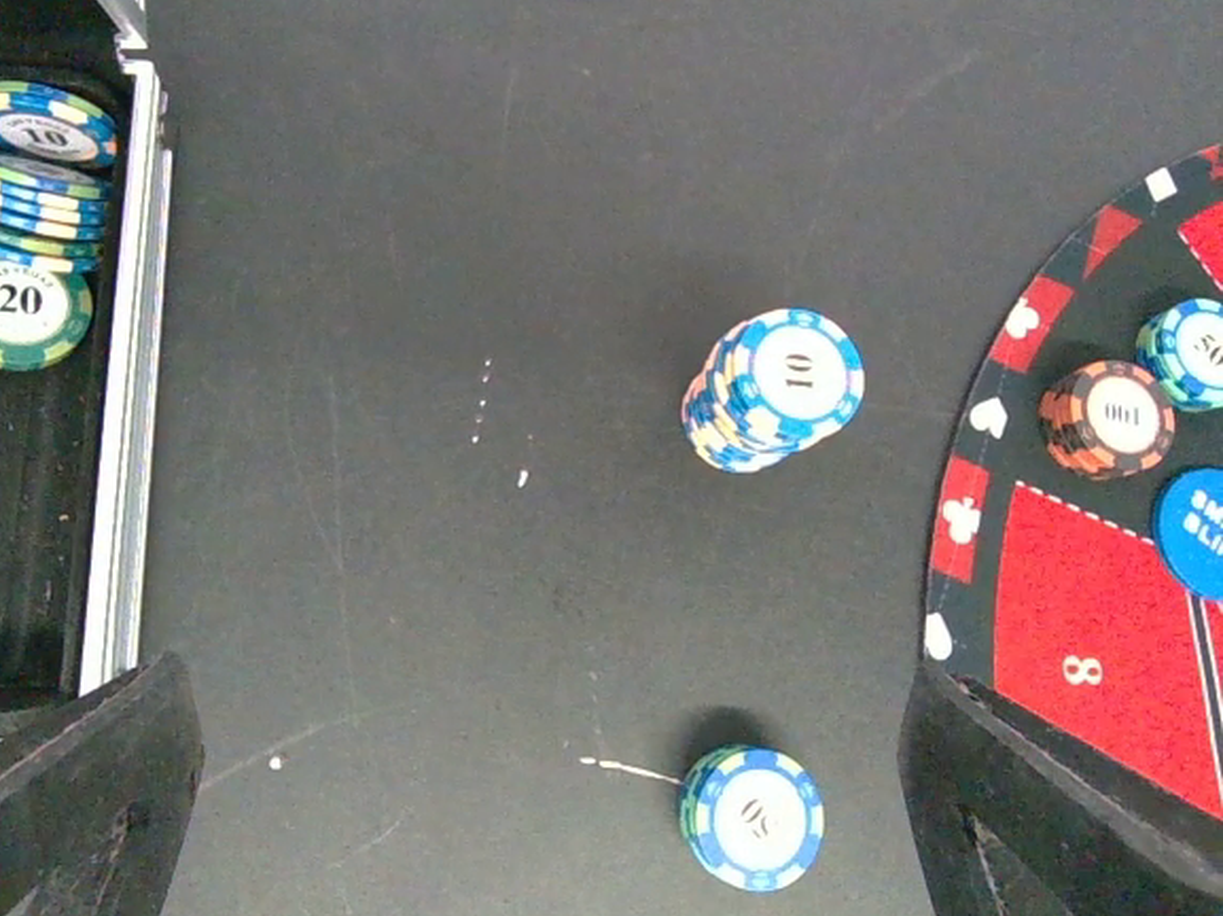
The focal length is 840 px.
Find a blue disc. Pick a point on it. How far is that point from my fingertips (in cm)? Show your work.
Where the fingertips would meet: pixel (552, 715), depth: about 9.6 cm
Blue disc: pixel (1188, 518), depth: about 29.8 cm
Forward = object depth - fingertip depth = 29.8 - 9.6 = 20.2 cm
Right of the fingertips: about 23.1 cm
Down from the fingertips: about 0.0 cm
Distance = sqrt(forward^2 + right^2 + down^2) = sqrt(20.2^2 + 23.1^2 + 0.0^2) = 30.7 cm
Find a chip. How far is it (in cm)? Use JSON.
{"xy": [15, 316], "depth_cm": 24.4}
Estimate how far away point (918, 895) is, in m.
0.261
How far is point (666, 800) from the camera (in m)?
0.259
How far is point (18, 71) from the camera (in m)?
0.249
